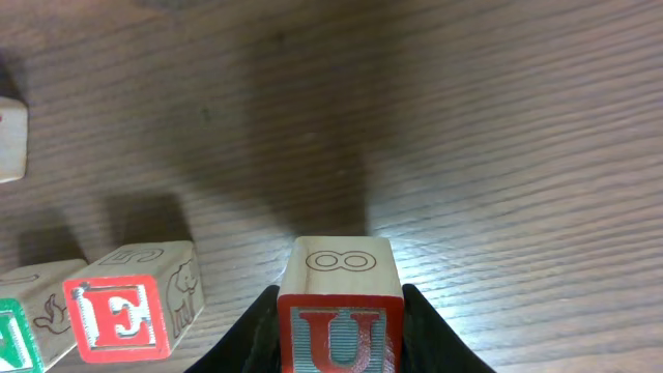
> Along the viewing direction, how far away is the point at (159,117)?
124 mm
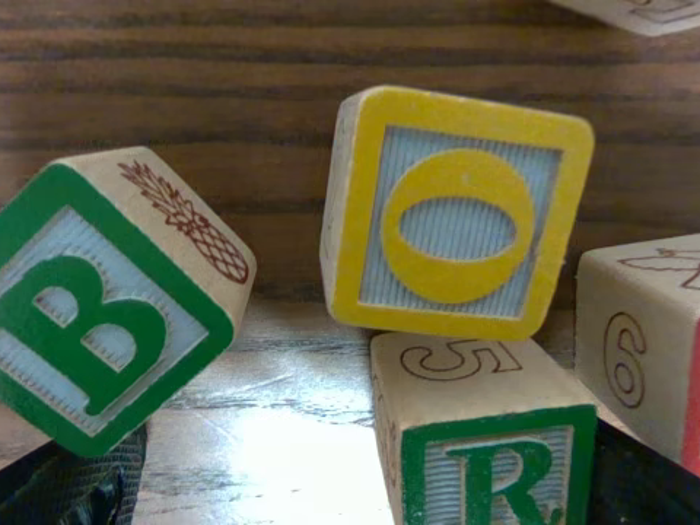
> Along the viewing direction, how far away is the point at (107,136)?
80 mm
